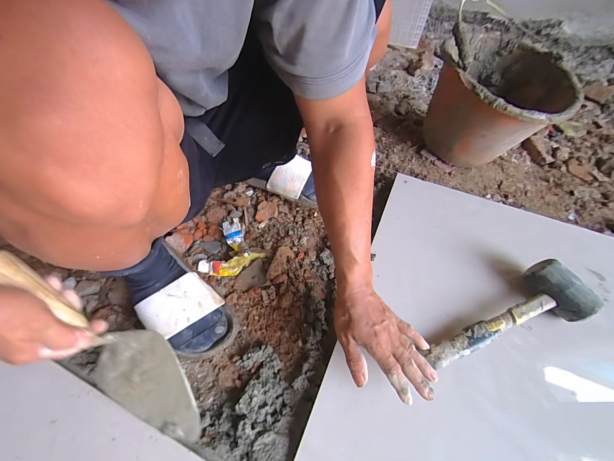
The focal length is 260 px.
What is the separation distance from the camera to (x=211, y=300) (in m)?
0.43

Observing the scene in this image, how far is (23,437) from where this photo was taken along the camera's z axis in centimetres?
33.0

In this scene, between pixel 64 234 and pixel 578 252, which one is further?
pixel 578 252

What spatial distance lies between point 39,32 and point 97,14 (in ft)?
0.08

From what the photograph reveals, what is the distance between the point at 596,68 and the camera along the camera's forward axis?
933mm

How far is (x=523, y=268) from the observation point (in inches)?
18.04

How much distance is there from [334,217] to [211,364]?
312 mm

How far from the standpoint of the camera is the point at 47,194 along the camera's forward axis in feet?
0.41

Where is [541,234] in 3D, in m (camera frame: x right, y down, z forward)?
(0.486, 0.009, 0.539)

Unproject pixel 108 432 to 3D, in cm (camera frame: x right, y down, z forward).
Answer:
(-25.2, 25.6, 33.1)

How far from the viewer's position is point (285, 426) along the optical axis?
35.6 cm

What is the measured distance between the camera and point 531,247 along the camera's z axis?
52.0 cm

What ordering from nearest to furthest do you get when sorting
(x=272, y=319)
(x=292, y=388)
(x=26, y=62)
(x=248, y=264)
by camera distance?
(x=26, y=62) → (x=292, y=388) → (x=272, y=319) → (x=248, y=264)

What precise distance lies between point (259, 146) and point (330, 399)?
37.4 cm

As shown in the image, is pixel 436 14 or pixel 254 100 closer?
pixel 254 100

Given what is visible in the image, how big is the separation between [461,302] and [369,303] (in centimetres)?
19.2

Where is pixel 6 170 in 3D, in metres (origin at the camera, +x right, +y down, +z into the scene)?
(-0.136, -0.027, 0.117)

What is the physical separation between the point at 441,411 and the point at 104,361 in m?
0.44

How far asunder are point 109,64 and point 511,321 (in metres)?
0.53

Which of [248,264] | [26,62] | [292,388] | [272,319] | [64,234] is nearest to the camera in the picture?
[26,62]

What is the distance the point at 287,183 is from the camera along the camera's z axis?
22.66 inches

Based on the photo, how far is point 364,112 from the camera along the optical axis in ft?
0.93

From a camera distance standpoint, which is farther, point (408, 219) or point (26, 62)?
point (408, 219)
